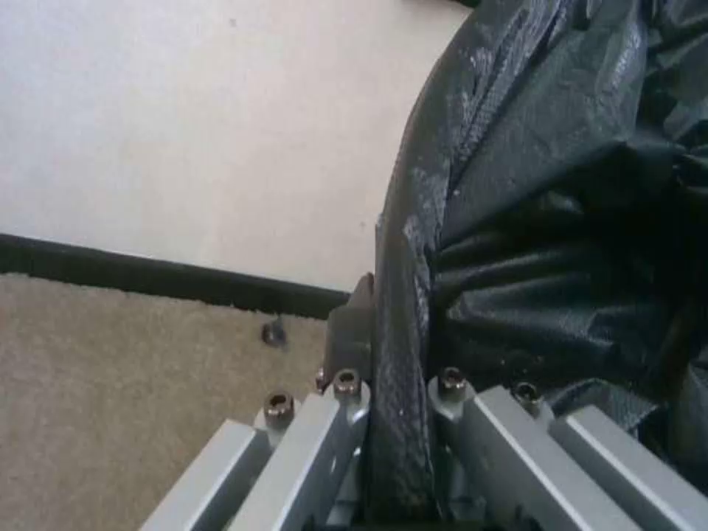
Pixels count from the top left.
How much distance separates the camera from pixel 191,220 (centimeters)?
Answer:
47.5 cm
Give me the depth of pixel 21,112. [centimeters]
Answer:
36.9 cm
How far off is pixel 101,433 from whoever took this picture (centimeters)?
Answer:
42.9 cm
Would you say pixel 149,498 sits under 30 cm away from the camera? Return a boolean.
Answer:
false
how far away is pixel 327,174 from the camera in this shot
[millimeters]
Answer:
455 mm
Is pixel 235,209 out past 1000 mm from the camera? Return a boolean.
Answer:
false
